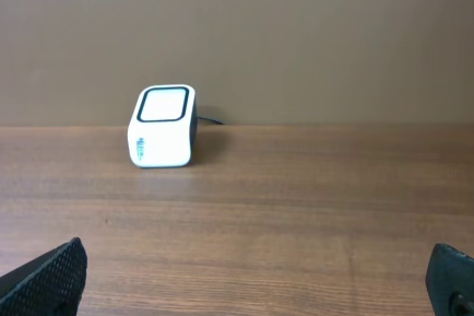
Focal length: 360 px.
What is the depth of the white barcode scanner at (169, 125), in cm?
51.6
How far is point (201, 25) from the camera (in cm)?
58.2
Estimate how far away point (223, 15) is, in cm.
57.3
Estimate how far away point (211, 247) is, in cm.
36.9
